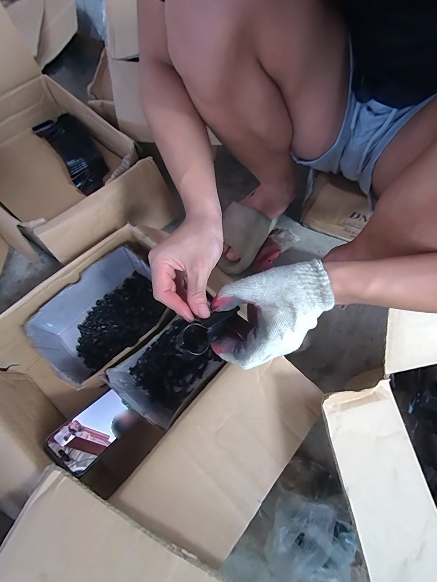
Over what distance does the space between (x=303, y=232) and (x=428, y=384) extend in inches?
14.99

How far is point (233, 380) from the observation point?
14.07 inches

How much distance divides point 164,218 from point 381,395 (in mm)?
501

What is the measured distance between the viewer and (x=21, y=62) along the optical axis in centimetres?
59.5

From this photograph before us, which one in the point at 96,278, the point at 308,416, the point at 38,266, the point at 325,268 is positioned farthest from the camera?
the point at 38,266

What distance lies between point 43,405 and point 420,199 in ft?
1.91

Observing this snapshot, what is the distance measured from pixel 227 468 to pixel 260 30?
1.511ft

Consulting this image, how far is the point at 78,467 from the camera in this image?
13.63 inches

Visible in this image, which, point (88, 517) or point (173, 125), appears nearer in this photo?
point (88, 517)

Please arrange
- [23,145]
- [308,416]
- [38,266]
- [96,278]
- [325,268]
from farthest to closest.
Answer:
[23,145] → [38,266] → [96,278] → [308,416] → [325,268]

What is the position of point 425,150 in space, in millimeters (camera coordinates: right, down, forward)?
(204, -139, 258)

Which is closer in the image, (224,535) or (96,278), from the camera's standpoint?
(224,535)

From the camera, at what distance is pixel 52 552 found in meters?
0.27

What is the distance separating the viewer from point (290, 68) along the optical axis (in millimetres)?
277

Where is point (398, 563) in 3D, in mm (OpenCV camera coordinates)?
(182, 276, 265)

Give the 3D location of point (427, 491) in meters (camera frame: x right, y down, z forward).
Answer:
(0.252, 0.242, 0.316)

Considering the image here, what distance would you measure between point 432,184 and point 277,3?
20.3 centimetres

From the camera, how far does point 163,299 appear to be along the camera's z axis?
11.34 inches

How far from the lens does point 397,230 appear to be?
0.962ft

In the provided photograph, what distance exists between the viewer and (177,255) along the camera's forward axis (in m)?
0.29

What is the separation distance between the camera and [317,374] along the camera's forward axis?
51.2cm

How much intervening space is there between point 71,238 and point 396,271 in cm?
49.8

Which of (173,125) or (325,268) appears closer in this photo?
(325,268)
